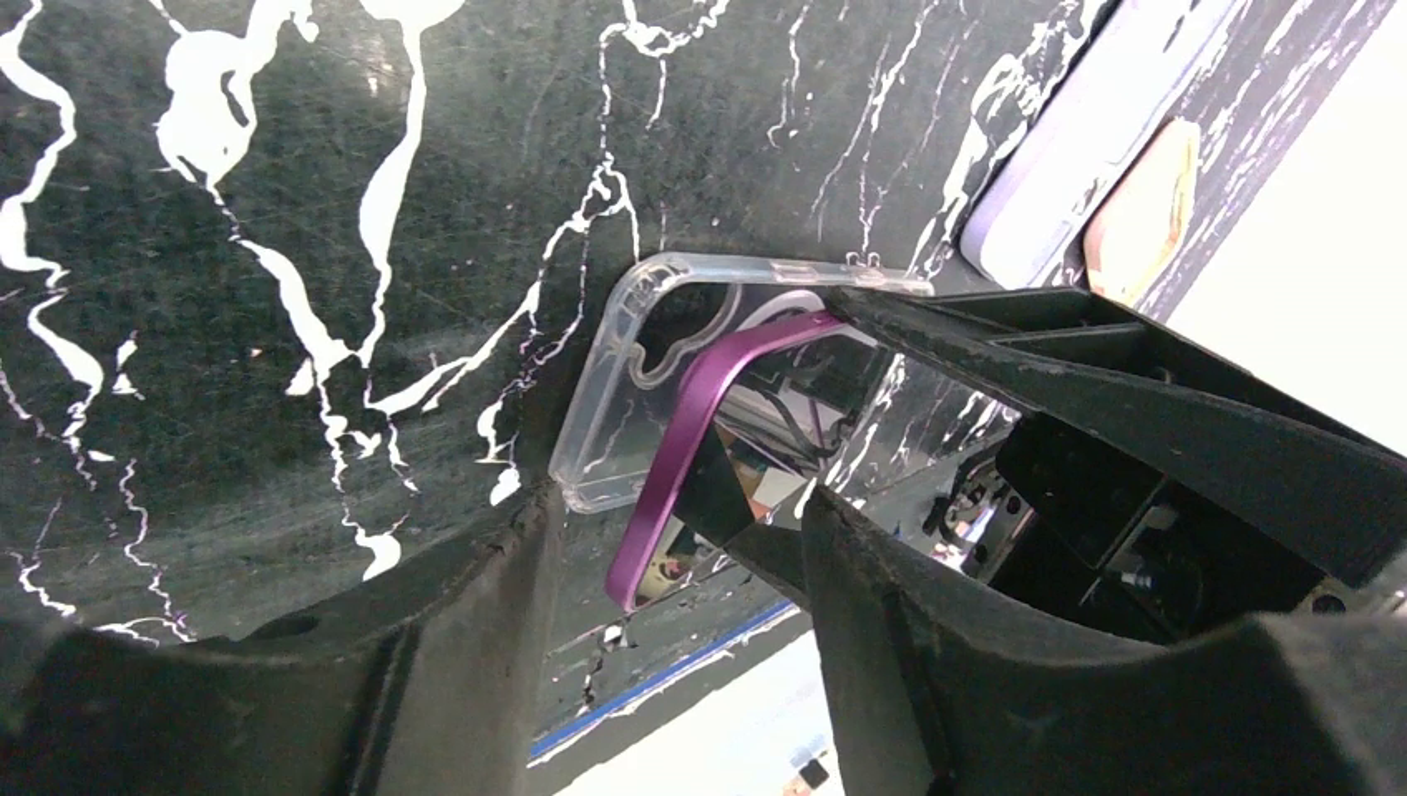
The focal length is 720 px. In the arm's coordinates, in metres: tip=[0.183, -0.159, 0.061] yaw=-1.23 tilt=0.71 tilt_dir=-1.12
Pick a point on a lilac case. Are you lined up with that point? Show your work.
Lilac case: at (1079, 148)
Where the gripper would land, going straight down: (557, 372)
Gap right in the image ~ 0.228 m
Gap up in the image ~ -0.010 m (measured in the arm's xy plane; from this camera angle, the point appears above the landing spot)
Image right, in the arm's axes = (cos(yaw), sin(yaw)) = (cos(-1.23), sin(-1.23)) = (0.334, -0.942)
Image up, in the arm's axes = (-sin(yaw), cos(yaw)) = (0.942, 0.334)
Move = gap right * image right + gap up * image up = 0.228 * (0.334, -0.942) + (-0.010) * (0.942, 0.334) = (0.067, -0.218) m
Target = tip + move = (0.183, -0.159) + (0.067, -0.218) = (0.250, -0.377) m
Distance to move = sqrt(0.067**2 + (-0.218)**2) = 0.228 m
Lined up (within 0.02 m)? 0.228 >= 0.02, so no
